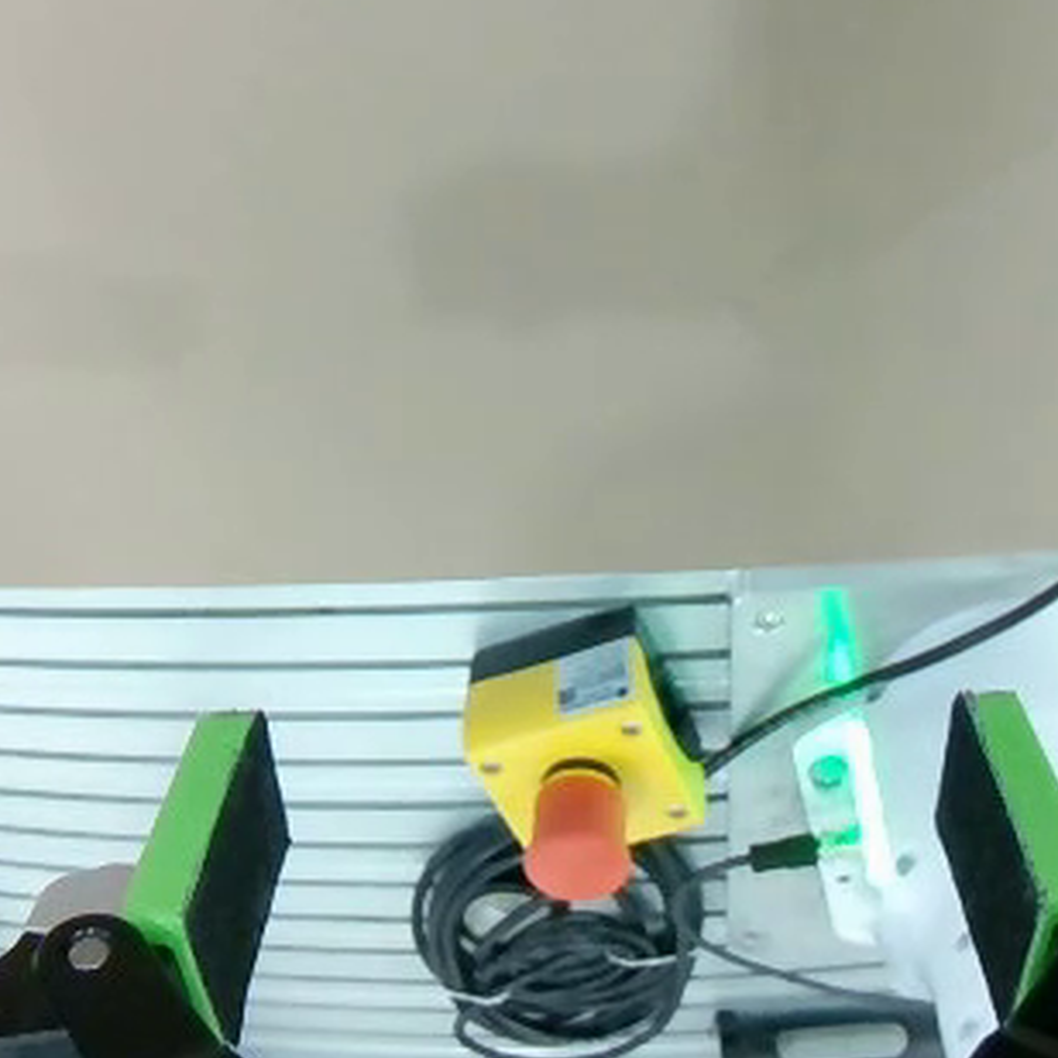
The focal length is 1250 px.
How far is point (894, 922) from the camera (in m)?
0.426
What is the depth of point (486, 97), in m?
0.246
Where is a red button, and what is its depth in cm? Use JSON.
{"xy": [575, 857], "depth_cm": 42.2}
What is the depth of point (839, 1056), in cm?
61.2
